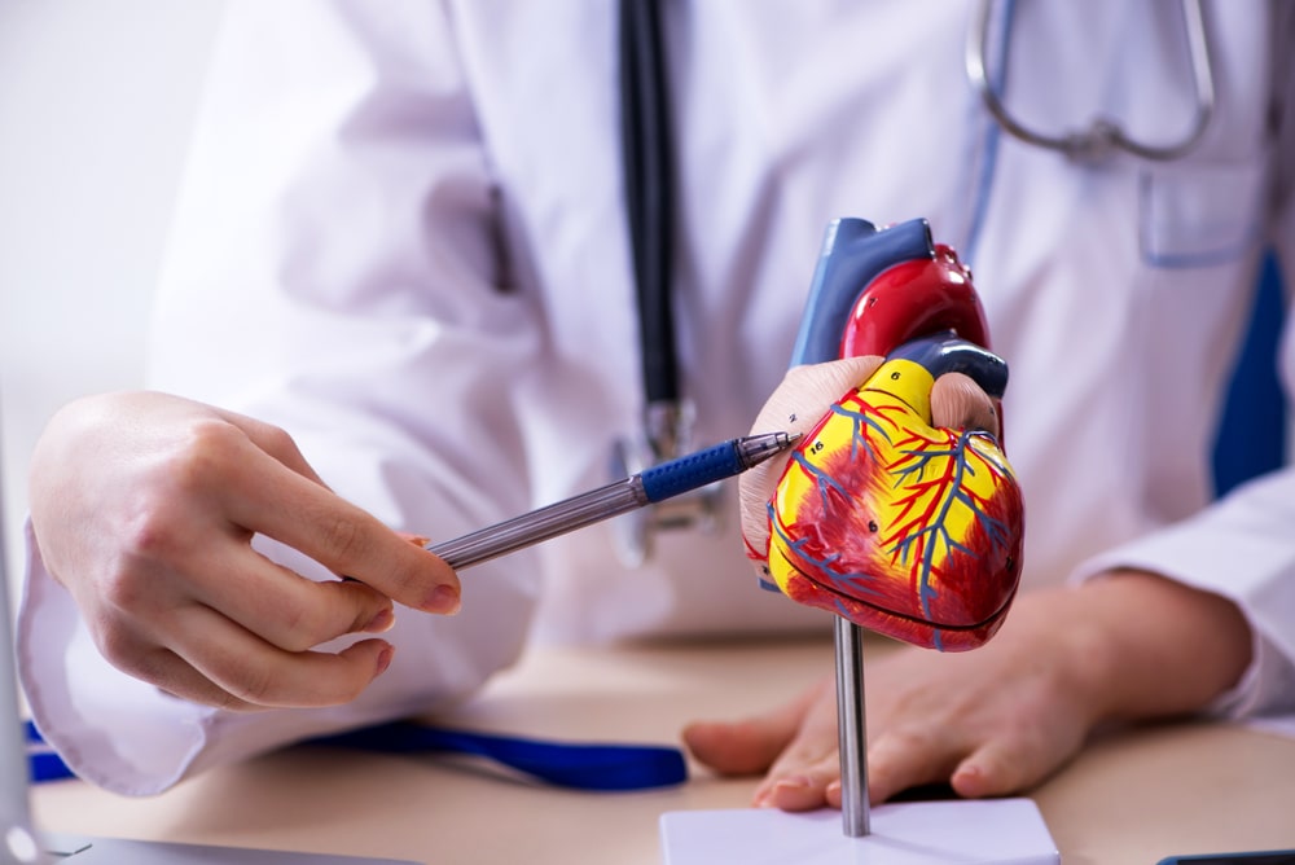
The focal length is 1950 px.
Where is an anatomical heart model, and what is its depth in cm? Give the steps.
Position in the image: (889, 456)
Edge pixels: (885, 231), (912, 642)
Apparent size = sqrt((912 - 885)**2 + (642 - 231)**2) = 412 px
Real size ~ 11.3 cm
Depth = focal length * real size / apparent size = 1950 * 11.3 / 412 = 53.5 cm
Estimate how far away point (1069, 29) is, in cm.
80.2
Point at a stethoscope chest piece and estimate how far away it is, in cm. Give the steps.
Position in the image: (671, 510)
Edge pixels: (640, 566), (667, 403)
Apparent size = sqrt((667 - 640)**2 + (566 - 403)**2) = 165 px
Real size ~ 6.7 cm
Depth = focal length * real size / apparent size = 1950 * 6.7 / 165 = 79.2 cm
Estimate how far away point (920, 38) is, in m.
0.80
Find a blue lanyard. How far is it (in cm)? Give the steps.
Position in the image: (492, 747)
Edge pixels: (31, 742), (684, 763)
Apparent size = sqrt((684 - 31)**2 + (763 - 742)**2) = 653 px
Real size ~ 23.1 cm
Depth = focal length * real size / apparent size = 1950 * 23.1 / 653 = 69.0 cm
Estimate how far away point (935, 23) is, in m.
0.80
